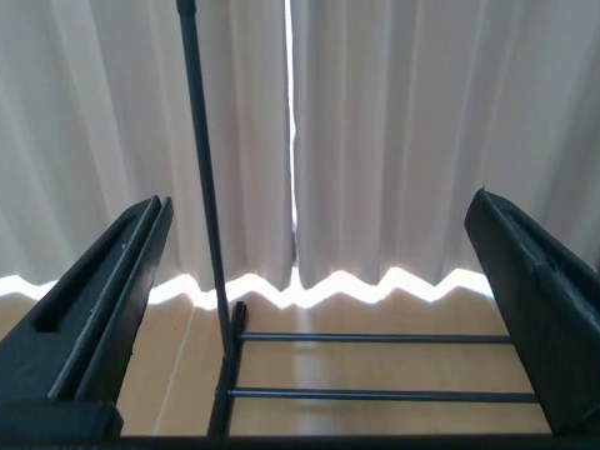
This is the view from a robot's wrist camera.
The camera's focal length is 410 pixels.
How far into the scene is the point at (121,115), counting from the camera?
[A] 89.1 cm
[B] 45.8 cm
[A] 89.1 cm
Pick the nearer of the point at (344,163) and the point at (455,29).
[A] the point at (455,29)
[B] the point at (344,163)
[A] the point at (455,29)
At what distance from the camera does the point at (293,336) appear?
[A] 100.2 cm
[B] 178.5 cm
[A] 100.2 cm
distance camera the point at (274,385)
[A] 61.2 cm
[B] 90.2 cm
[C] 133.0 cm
[B] 90.2 cm
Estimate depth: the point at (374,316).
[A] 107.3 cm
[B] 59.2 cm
[A] 107.3 cm
